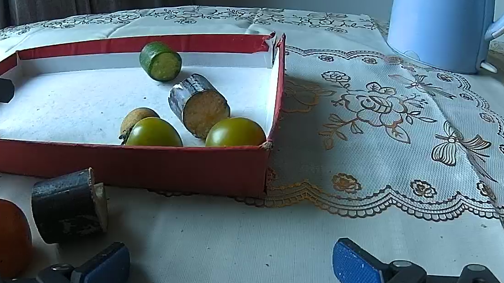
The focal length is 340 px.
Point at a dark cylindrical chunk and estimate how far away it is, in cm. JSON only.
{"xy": [67, 207], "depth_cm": 15.1}
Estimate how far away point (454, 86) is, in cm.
33.2
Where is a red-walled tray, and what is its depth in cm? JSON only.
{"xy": [88, 160], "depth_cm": 18.1}
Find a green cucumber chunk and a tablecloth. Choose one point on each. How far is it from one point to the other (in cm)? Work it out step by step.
Green cucumber chunk: at (160, 61), depth: about 29.4 cm
Tablecloth: at (372, 134), depth: about 24.4 cm
Offset in the image plane: about 18.4 cm
Depth offset = 29.4 - 24.4 = 5.0 cm
Total distance = sqrt(offset in the image plane^2 + depth offset^2) = sqrt(18.4^2 + 5.0^2) = 19.1 cm
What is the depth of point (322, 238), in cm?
16.8
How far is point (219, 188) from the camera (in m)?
0.19
